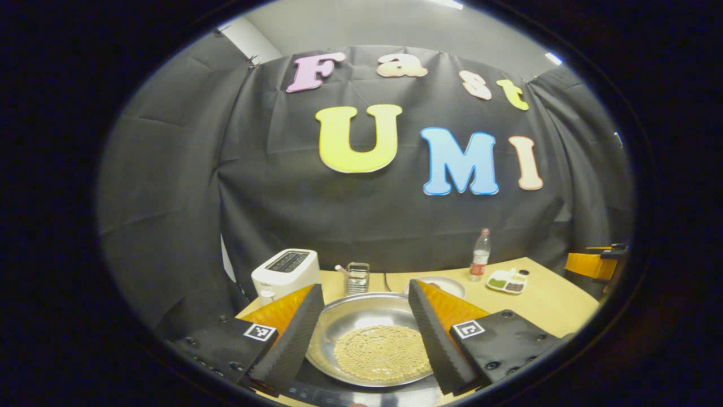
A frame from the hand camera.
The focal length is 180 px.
The white toaster at (x=285, y=271) appears at a camera distance of 419 millimeters.
From the viewpoint of this photo, point (x=329, y=134) is 681 millimeters away.
Seen from the camera, point (x=429, y=138) lies further off than point (x=301, y=281) by about 254 millimeters.
The scene depth at point (x=484, y=125) is 655 millimeters.
From the viewpoint of this photo, point (x=393, y=128) is 672 millimeters away.
Point (x=372, y=194) sits 703 millimeters from the camera.
The distance between the camera and point (x=247, y=133) comes out to 692 millimeters.
